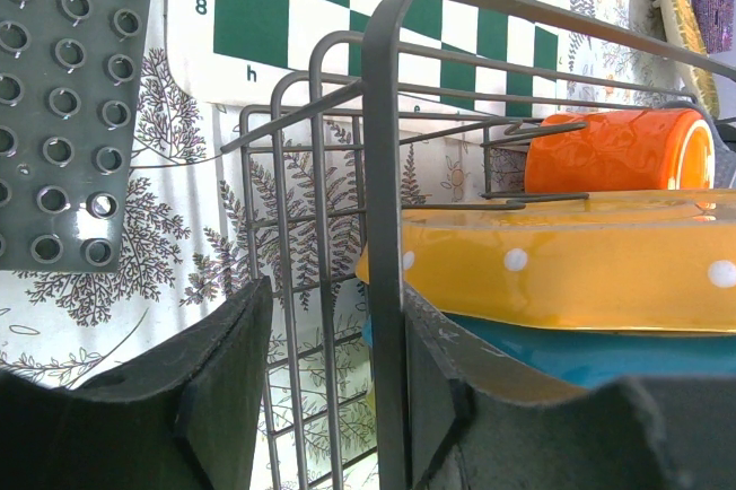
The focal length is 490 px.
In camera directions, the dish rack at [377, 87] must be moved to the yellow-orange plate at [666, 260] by 3.0 inches right, 1.6 inches down and 0.4 inches forward.
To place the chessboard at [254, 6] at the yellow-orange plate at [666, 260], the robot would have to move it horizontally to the right in the image.
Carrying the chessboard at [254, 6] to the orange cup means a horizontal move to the right in the frame.
